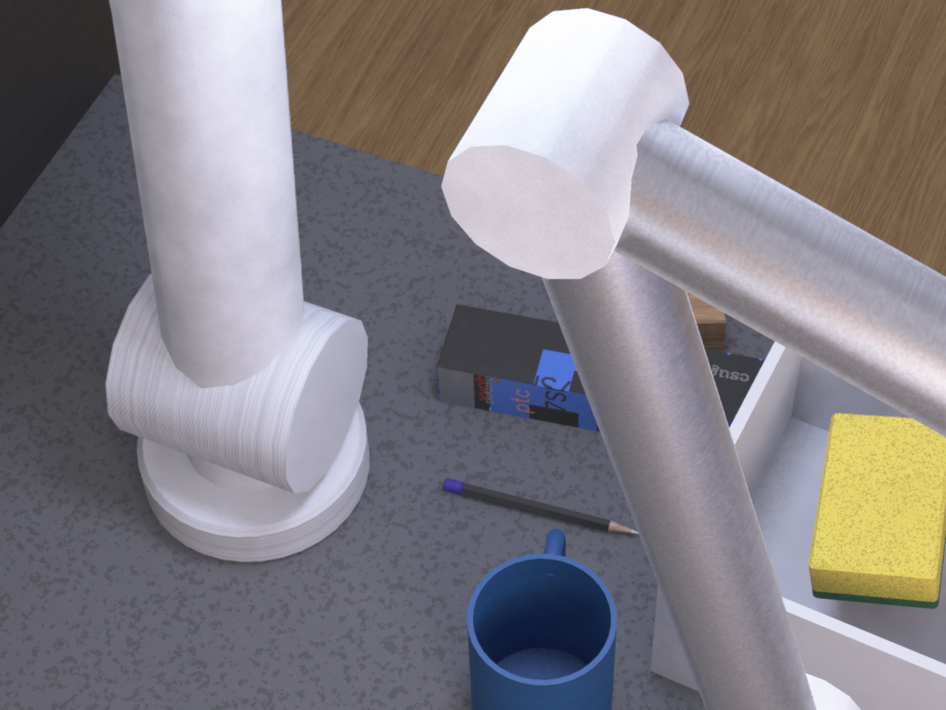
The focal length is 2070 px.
pixel (x=818, y=97) vs the sponge at (x=880, y=513) closest ... the sponge at (x=880, y=513)
farther from camera (the mug at (x=541, y=635) vs pixel (x=80, y=64)) ... pixel (x=80, y=64)
the pencil at (x=534, y=506) distance from viewpoint ... 1.22 meters
pixel (x=306, y=341) range from camera ... 1.12 meters
range to pixel (x=370, y=379) ... 1.28 meters
point-to-point distance pixel (x=370, y=379)–the pencil at (x=534, y=506) ... 0.14 meters
